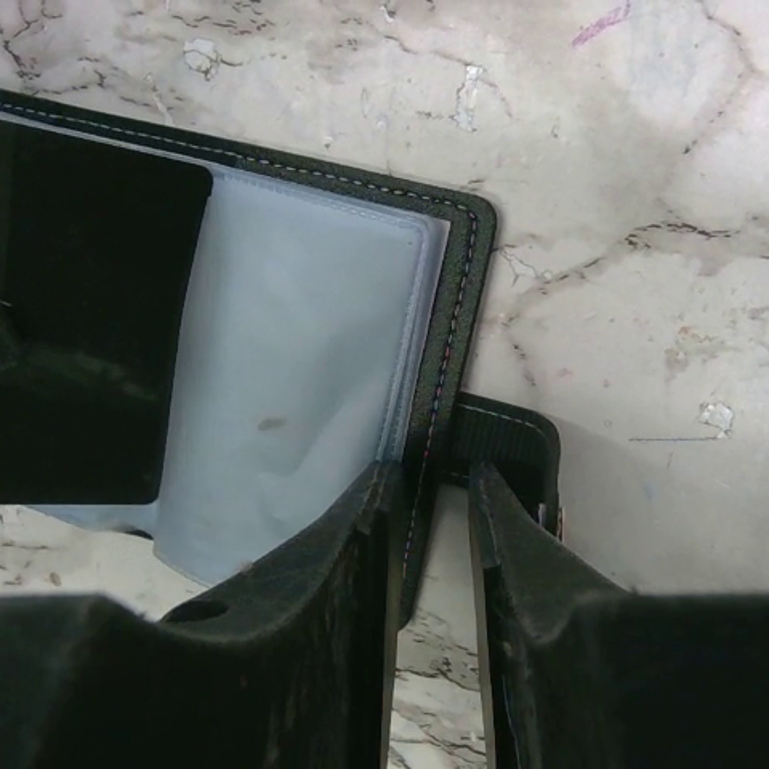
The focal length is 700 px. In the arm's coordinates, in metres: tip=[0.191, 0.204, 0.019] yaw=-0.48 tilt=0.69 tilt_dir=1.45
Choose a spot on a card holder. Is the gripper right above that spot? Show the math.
Card holder: pixel (316, 348)
Going straight down, the gripper lands at: (437, 473)
Gap right in the image ≈ -0.024 m
Gap up in the image ≈ 0.027 m
Image right, in the arm's axes = (cos(yaw), sin(yaw)) = (cos(-0.48), sin(-0.48)) = (0.887, -0.462)
Image up, in the arm's axes = (-sin(yaw), cos(yaw)) = (0.462, 0.887)
Move = gap right * image right + gap up * image up = -0.024 * (0.887, -0.462) + 0.027 * (0.462, 0.887) = (-0.009, 0.035) m
Target = tip + move = (0.191, 0.204) + (-0.009, 0.035) = (0.182, 0.239) m
Length of the move = sqrt((-0.009)^2 + 0.035^2) = 0.036 m
Lined up (within 0.02 m)? 0.036 >= 0.02, so no
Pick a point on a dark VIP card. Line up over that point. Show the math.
Dark VIP card: pixel (42, 220)
Going straight down, the gripper lands at: (437, 473)
Gap right in the image ≈ -0.076 m
Gap up in the image ≈ 0.054 m
Image right, in the arm's axes = (cos(yaw), sin(yaw)) = (cos(-0.48), sin(-0.48)) = (0.887, -0.462)
Image up, in the arm's axes = (-sin(yaw), cos(yaw)) = (0.462, 0.887)
Move = gap right * image right + gap up * image up = -0.076 * (0.887, -0.462) + 0.054 * (0.462, 0.887) = (-0.042, 0.083) m
Target = tip + move = (0.191, 0.204) + (-0.042, 0.083) = (0.149, 0.287) m
Length of the move = sqrt((-0.042)^2 + 0.083^2) = 0.093 m
Lined up before the move (within 0.02 m)? 0.093 >= 0.02, so no
